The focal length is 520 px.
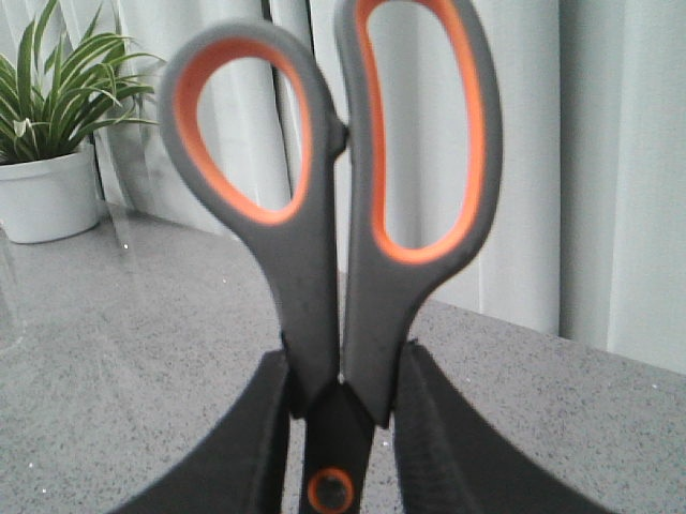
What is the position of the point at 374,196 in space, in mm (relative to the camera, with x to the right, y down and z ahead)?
(6, -11, 118)

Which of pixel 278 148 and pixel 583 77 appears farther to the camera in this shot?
pixel 278 148

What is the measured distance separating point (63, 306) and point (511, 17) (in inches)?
21.96

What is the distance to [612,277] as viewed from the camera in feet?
1.403

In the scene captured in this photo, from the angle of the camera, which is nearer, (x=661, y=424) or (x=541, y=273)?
(x=661, y=424)

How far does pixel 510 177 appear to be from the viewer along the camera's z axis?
1.480ft

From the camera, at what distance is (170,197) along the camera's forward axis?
2.964ft

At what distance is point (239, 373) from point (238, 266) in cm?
25.9

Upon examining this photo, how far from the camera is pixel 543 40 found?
414 mm

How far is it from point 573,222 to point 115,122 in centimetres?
69.7

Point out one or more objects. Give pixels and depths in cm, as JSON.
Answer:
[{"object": "orange pivot", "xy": [331, 489], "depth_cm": 12.4}, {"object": "handles", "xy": [327, 194], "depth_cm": 11.7}, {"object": "potted plant", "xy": [48, 151], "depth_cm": 84.3}]

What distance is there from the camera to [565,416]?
0.371 metres

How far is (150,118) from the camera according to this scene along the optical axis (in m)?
0.839

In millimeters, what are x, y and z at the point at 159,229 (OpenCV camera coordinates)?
(-316, -27, 885)

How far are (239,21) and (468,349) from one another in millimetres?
395

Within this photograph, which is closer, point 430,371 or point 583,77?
point 430,371

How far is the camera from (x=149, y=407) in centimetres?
41.6

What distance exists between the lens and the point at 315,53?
557 millimetres
